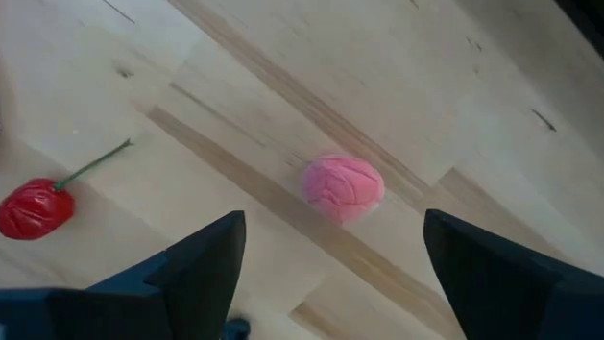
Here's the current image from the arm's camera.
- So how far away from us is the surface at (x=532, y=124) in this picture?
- Looks like 12.8 centimeters.
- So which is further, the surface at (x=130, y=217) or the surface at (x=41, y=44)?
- The surface at (x=130, y=217) is further away.
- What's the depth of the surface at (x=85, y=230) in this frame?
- About 14.5 centimeters from the camera.
